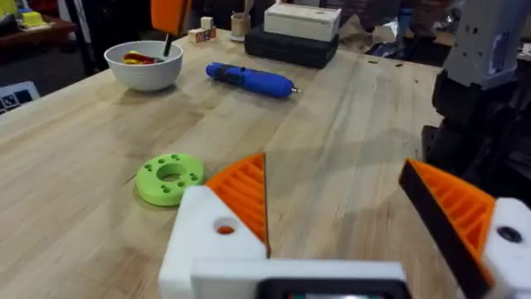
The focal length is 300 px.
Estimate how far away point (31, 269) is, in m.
0.30
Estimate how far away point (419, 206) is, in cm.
17.5
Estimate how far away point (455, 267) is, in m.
0.15
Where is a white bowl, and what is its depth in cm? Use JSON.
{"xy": [146, 77], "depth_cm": 57.6}
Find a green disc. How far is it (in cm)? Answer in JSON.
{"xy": [172, 171], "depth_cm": 41.9}
